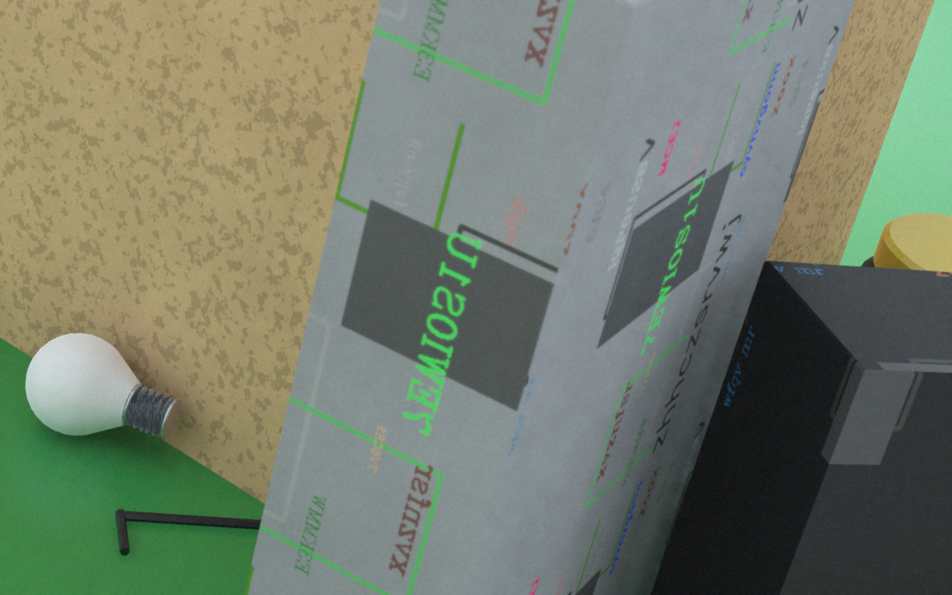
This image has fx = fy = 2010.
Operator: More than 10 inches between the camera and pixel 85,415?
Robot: yes
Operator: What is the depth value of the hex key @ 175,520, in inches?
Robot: 28.6
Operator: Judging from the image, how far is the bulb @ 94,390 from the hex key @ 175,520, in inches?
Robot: 2.3
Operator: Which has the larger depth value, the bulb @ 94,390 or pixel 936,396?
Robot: bulb @ 94,390
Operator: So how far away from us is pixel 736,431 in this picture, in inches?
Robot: 24.7
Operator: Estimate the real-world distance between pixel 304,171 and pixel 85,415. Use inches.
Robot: 5.1
